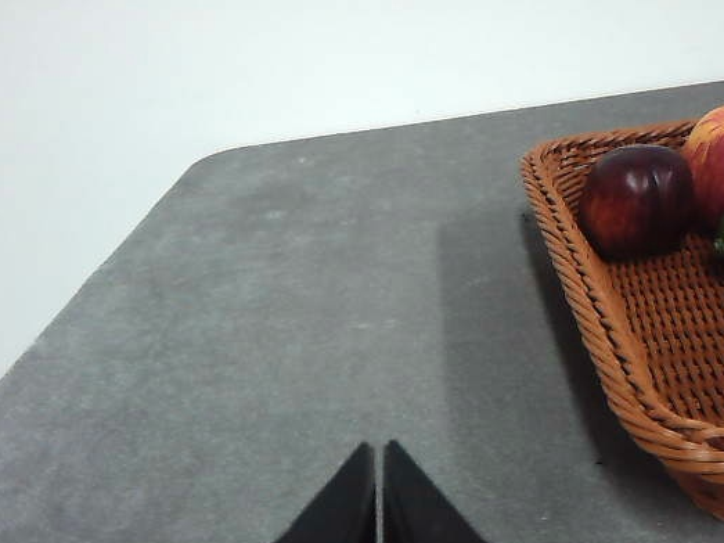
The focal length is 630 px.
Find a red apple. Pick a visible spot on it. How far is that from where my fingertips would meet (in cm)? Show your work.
Where the fingertips would meet: at (385, 460), depth ~ 12.3 cm
Red apple: at (636, 201), depth ~ 34.2 cm
Ahead = object depth - fingertip depth = 34.2 - 12.3 = 21.9 cm
Right of the fingertips ~ 13.8 cm
Down from the fingertips ~ -8.8 cm
Total distance = sqrt(ahead**2 + right**2 + down**2) = sqrt(21.9**2 + 13.8**2 + (-8.8)**2) = 27.3 cm
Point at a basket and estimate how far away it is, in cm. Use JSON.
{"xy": [672, 330], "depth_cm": 31.3}
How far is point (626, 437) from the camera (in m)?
0.275
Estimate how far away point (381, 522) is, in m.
0.130
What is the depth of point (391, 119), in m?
0.711
